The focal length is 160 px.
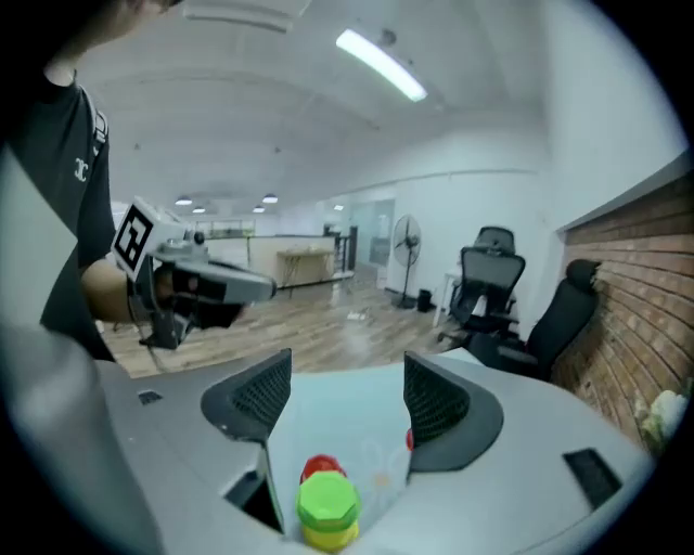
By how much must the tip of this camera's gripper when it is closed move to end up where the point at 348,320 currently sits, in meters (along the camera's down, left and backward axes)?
(0.566, -0.027, -2.020)

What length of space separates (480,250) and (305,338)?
1.84m

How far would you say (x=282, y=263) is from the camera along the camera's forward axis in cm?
292.4

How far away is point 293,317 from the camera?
2.09m

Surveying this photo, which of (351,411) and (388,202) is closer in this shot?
(351,411)

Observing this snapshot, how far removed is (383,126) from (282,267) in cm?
354.8

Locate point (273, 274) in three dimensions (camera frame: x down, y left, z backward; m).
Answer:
(0.018, 1.346, -2.858)

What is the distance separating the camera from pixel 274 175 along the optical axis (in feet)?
13.75

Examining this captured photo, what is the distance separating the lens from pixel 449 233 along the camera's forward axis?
86.51 inches

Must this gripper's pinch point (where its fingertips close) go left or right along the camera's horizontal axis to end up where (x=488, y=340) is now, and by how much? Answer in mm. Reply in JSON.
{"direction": "right", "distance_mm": 1070}

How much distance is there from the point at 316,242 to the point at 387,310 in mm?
1937

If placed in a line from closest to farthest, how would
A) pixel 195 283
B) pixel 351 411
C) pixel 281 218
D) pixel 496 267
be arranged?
pixel 195 283
pixel 351 411
pixel 496 267
pixel 281 218

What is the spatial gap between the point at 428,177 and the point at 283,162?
3864mm

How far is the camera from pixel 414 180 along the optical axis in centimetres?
250.0

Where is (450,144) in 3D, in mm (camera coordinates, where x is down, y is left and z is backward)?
(-1983, -1586, -1871)

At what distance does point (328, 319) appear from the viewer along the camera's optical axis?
212.7 cm

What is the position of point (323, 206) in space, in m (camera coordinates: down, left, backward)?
(-2.017, 0.701, -4.664)

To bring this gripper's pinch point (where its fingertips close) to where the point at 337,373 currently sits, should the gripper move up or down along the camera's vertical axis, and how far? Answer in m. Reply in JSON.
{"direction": "down", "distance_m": 0.211}

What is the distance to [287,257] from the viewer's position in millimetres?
2960

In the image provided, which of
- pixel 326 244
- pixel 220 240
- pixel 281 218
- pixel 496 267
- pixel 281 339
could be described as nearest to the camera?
pixel 496 267

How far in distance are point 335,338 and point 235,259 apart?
200.5cm

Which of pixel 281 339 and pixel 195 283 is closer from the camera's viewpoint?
pixel 195 283

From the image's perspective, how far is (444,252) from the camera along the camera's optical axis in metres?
2.29

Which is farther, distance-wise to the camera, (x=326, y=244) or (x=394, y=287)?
(x=326, y=244)

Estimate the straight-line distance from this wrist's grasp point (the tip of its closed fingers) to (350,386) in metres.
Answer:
0.34

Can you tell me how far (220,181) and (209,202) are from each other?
0.66m

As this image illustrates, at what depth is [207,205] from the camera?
3.58 metres
